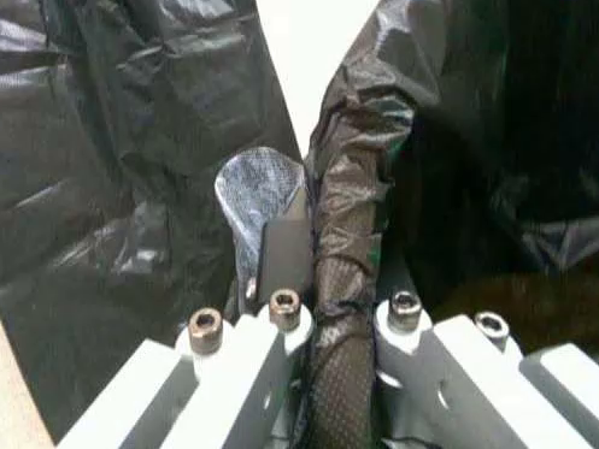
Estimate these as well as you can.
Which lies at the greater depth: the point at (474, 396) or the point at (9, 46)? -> The point at (9, 46).
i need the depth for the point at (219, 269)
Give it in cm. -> 38.0 cm.
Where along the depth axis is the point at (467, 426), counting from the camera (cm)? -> 7.4 cm.
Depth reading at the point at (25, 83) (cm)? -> 22.8 cm.
